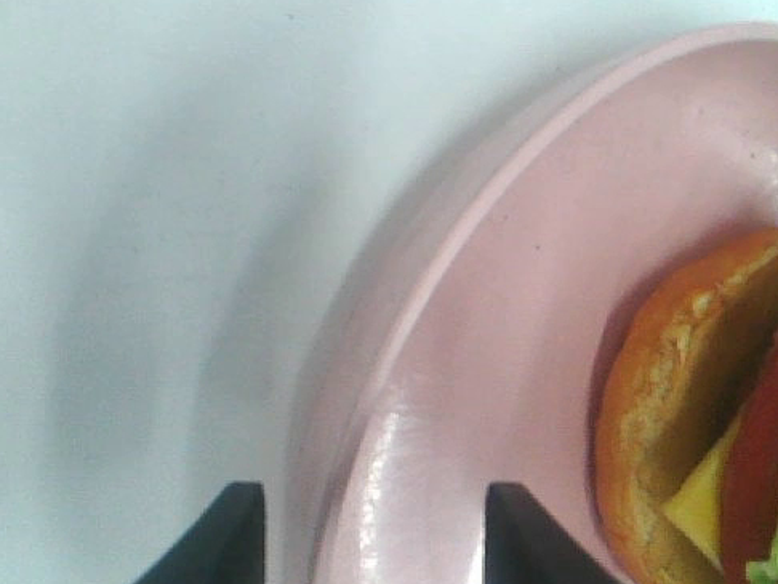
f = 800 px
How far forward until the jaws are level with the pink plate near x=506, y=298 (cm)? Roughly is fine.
6 cm
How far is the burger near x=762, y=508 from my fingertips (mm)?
77 mm
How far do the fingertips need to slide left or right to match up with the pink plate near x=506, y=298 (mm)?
Right: 28 mm
